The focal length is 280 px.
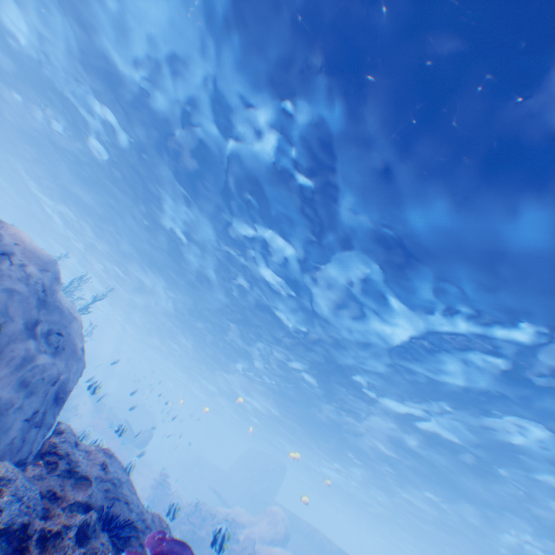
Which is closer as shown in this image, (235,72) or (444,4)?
(444,4)

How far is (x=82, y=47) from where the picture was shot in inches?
444

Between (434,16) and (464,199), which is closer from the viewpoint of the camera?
(434,16)

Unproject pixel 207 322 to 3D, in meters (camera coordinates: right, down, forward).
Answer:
(-6.07, 3.88, 24.12)

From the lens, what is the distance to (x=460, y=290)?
9.21m

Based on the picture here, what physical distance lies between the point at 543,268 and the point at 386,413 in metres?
13.2

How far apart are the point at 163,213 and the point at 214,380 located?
88.9 ft

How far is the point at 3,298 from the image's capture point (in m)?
4.68

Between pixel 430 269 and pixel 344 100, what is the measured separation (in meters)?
5.89

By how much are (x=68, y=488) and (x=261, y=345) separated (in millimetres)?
17308

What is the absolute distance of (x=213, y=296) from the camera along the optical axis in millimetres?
19984

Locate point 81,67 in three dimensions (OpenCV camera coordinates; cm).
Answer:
(-857, -917, 1210)

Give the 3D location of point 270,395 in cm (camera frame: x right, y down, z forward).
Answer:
(-74, 1185, 2798)

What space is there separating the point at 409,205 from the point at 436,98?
275cm

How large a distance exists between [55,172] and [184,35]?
1854 centimetres

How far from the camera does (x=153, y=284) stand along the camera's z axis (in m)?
25.5

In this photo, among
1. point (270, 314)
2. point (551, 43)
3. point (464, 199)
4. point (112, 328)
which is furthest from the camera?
point (112, 328)

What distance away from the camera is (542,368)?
9.45m

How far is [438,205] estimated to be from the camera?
7.90m

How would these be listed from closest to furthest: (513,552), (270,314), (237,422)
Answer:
(270,314), (513,552), (237,422)

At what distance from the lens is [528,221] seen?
22.9 feet

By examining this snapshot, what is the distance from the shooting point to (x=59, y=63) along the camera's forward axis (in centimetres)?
1272

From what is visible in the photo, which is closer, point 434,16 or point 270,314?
point 434,16
